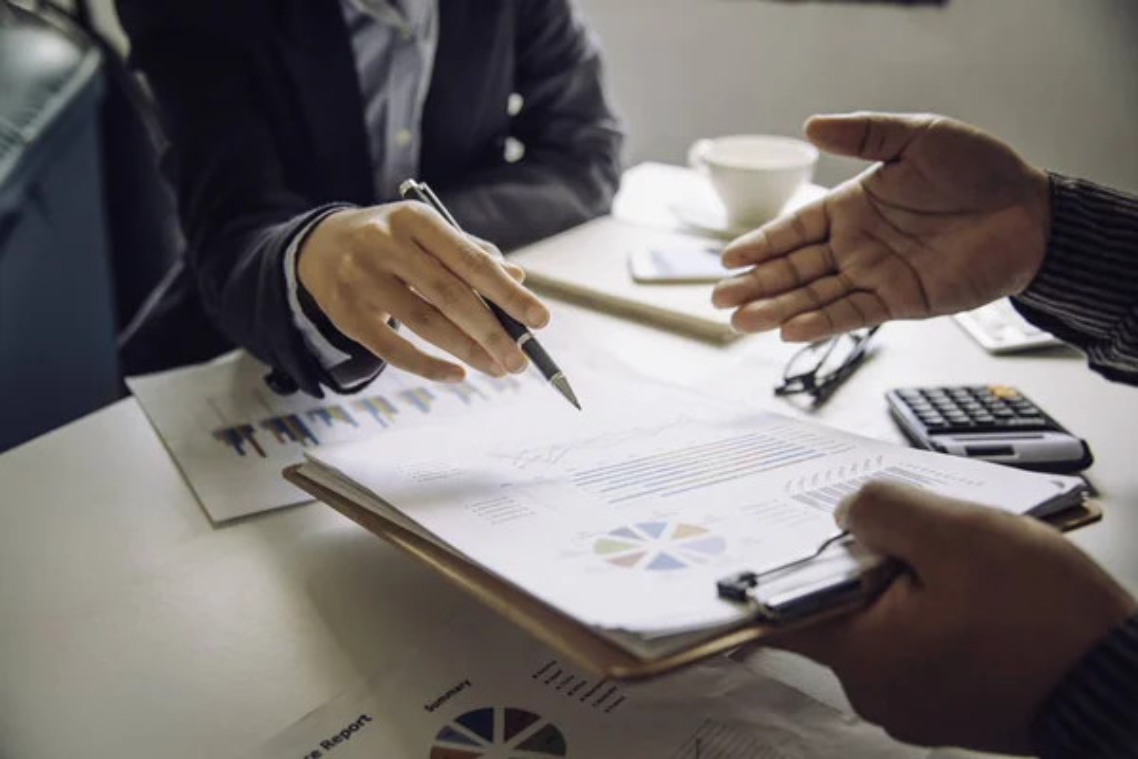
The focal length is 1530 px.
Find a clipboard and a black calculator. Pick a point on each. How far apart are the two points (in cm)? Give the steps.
Clipboard: at (575, 630), depth ≈ 56.2 cm
Black calculator: at (987, 427), depth ≈ 73.8 cm
Difference in the image plane ≈ 21.1 cm
Depth difference = 73.8 - 56.2 = 17.6 cm
Straight-line distance = √(difference in the image plane² + depth difference²) = √(21.1² + 17.6²) = 27.5 cm
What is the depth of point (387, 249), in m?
0.720
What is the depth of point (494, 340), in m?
0.707
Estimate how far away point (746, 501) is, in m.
0.639
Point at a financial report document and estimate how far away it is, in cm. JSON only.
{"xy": [643, 494], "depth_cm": 64.8}
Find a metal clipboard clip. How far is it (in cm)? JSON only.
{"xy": [812, 589], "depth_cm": 56.8}
